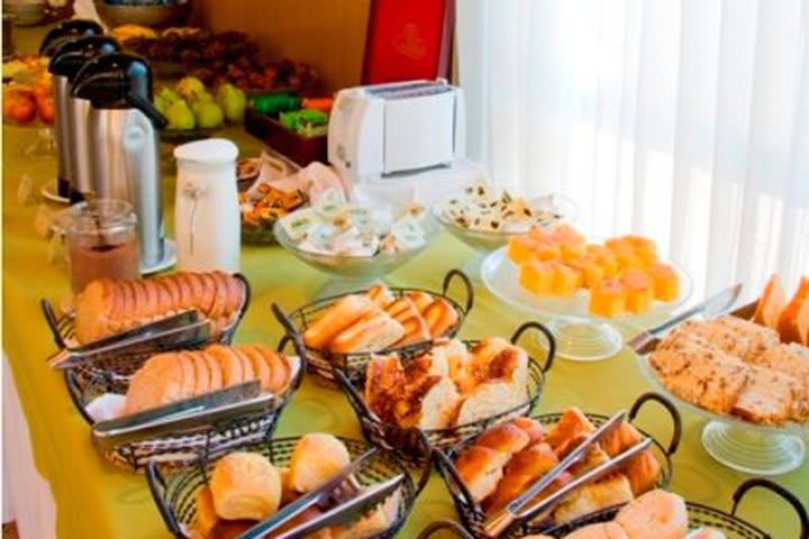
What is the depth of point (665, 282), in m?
1.236
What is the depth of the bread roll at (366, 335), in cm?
117.4
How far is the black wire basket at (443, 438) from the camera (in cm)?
103.5
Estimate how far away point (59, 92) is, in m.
1.784
